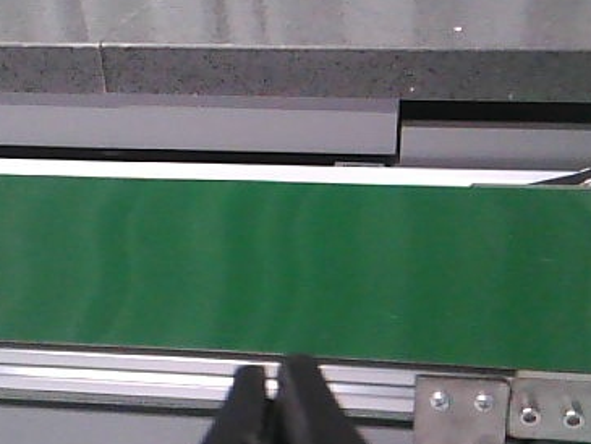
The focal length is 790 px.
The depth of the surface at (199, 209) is 40.3 cm.
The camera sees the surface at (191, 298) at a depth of 33.4 cm.
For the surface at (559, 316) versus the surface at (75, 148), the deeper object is the surface at (75, 148).
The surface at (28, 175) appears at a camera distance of 44.4 cm.
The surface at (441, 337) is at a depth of 30.6 cm.
